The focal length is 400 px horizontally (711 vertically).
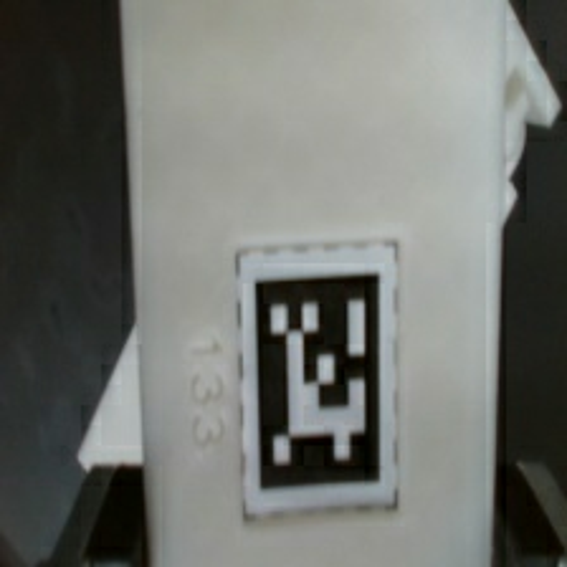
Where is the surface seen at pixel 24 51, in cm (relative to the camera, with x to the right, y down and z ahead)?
(-15.0, -7.3, 22.7)

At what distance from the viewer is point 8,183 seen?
0.24 m

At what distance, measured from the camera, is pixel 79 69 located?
0.23 metres

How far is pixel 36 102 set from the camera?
0.23 metres

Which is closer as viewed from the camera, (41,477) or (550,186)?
(550,186)

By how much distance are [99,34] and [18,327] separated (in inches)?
4.75

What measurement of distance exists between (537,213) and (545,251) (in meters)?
0.01

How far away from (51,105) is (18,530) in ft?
0.57

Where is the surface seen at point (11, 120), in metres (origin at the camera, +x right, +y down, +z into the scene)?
(-0.162, -0.052, 0.235)

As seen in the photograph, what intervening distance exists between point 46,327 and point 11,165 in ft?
0.19

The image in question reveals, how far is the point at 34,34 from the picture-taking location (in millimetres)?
225

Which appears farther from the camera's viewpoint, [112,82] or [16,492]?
[16,492]

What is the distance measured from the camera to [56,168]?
0.24 meters

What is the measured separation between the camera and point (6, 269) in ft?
0.82

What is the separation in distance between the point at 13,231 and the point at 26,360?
0.05 m

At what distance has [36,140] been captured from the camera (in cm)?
23.6

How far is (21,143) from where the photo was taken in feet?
0.78

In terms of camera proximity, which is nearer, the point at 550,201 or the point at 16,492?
the point at 550,201

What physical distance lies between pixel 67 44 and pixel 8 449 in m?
0.16

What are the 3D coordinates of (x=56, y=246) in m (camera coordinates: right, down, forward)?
(-0.142, -0.011, 0.247)

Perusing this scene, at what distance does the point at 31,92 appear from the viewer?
0.759 feet
